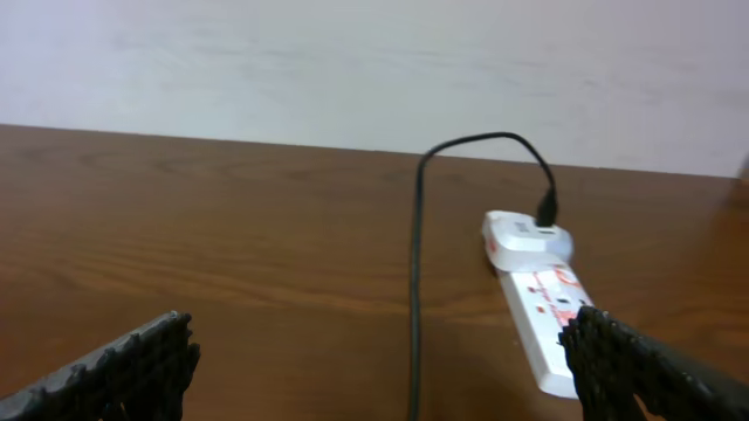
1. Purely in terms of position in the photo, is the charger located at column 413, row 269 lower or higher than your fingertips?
higher
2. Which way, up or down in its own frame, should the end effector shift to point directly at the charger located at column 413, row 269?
down
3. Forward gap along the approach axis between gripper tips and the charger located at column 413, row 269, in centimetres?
24.4
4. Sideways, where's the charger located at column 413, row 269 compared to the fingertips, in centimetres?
right 4.0
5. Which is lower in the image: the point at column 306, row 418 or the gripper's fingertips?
the point at column 306, row 418
